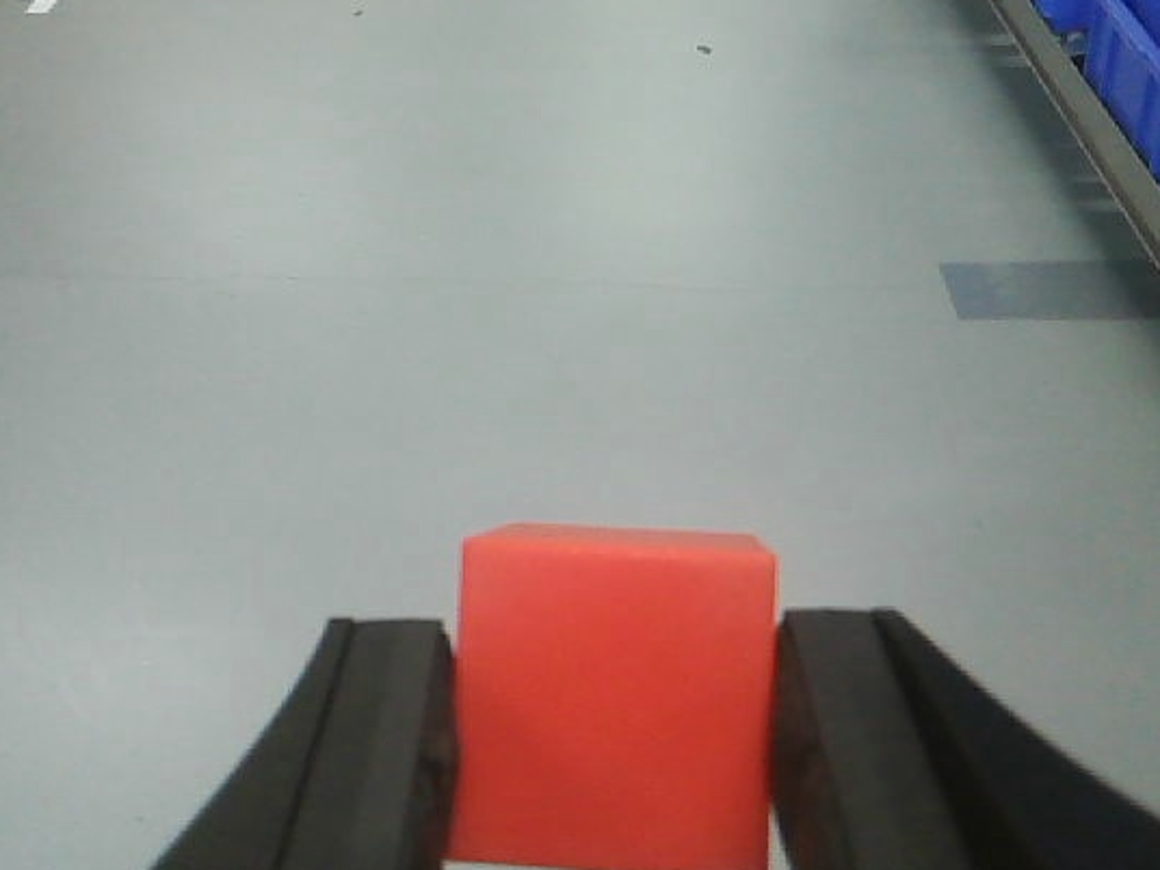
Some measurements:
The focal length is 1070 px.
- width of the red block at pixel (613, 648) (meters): 0.032
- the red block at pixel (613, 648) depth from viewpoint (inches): 4.4
